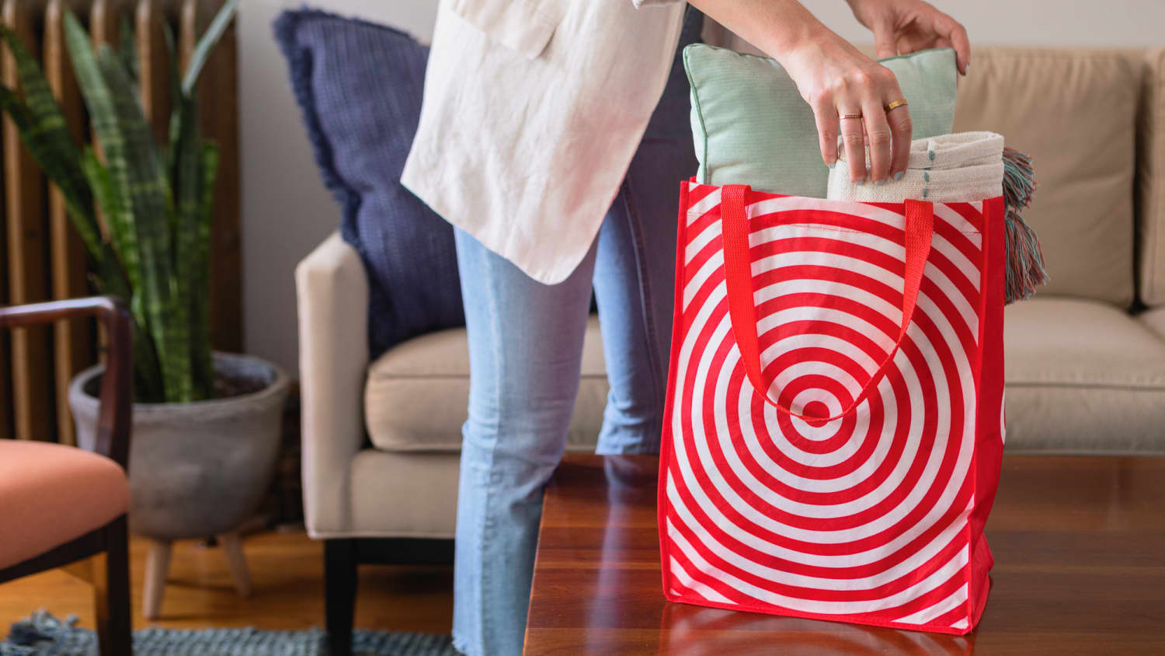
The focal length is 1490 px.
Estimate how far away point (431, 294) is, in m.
2.481
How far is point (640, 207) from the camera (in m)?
1.752
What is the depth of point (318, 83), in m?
2.470
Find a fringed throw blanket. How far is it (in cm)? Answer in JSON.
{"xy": [964, 183], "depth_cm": 128.7}
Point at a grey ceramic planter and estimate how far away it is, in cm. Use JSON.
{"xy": [195, 451], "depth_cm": 243.5}
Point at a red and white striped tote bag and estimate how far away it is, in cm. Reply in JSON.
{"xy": [834, 406], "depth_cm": 132.2}
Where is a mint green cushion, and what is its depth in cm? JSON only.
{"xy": [782, 120], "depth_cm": 134.6}
